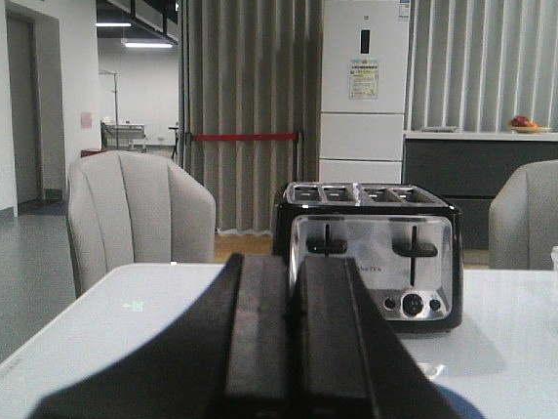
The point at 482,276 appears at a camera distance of 889 mm.
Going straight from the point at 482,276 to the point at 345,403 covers 901 mm.
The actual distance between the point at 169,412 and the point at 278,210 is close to 578 mm.
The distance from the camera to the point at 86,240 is 1461 mm.
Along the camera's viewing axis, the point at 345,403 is 72 mm out.
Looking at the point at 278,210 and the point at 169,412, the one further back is the point at 278,210.
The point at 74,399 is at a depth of 66 mm.
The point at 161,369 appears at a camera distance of 75 mm.
